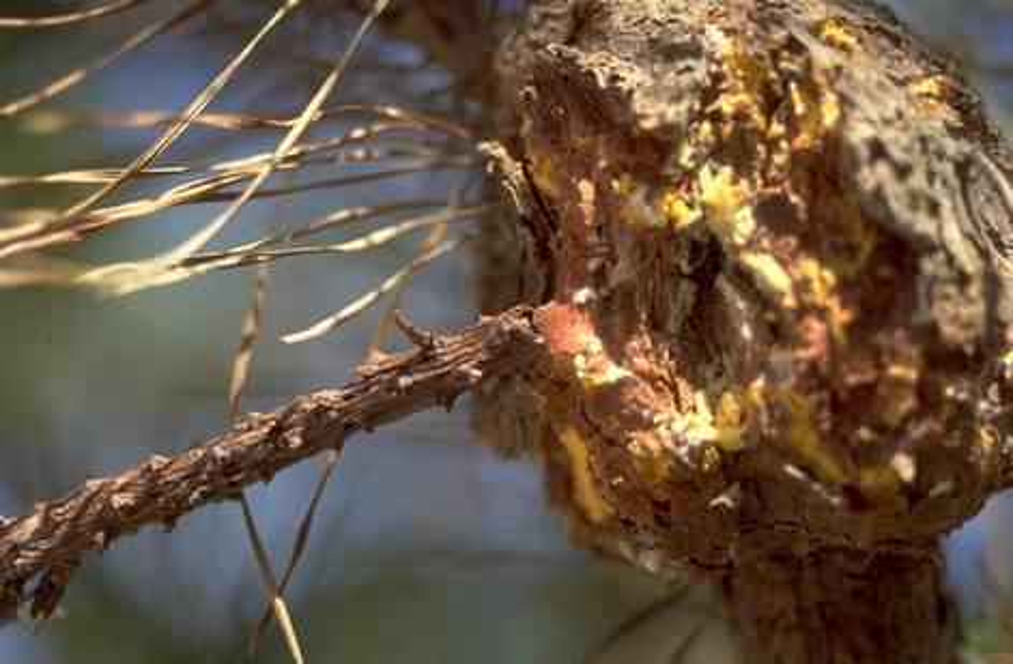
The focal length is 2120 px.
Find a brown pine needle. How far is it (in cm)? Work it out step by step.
Pixel: (257, 121)
Edge pixels: (50, 112), (472, 134)
Span in the image = sqrt((472 - 50)**2 + (134 - 112)**2) = 423 px
Actual span ~ 4.0 cm
Distance from the camera = focal length * actual span / span in the image = 2120 * 4.0 / 423 = 20.0 cm
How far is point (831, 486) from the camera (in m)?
0.159
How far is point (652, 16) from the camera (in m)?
0.173
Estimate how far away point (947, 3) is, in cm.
24.0
